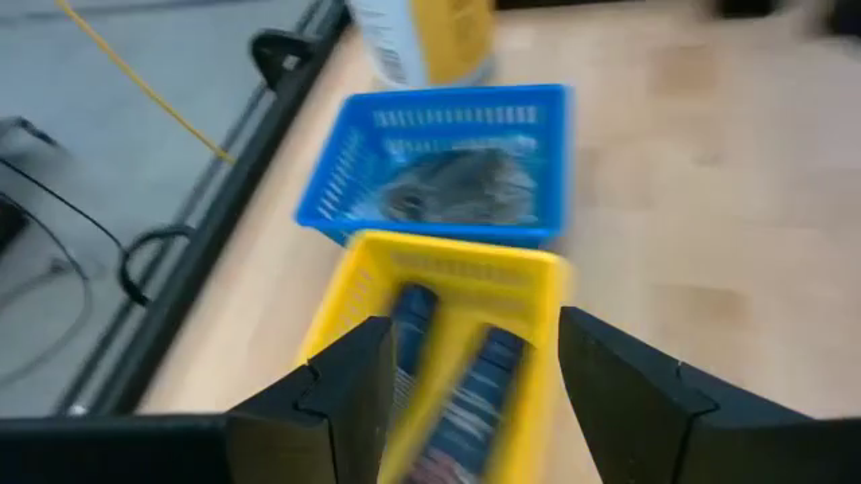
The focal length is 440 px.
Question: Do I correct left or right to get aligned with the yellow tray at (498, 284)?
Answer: right

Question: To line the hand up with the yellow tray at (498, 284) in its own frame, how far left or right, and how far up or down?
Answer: right: 2.2 cm and down: 3.8 cm

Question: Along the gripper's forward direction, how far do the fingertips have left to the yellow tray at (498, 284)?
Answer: about 10.6 cm

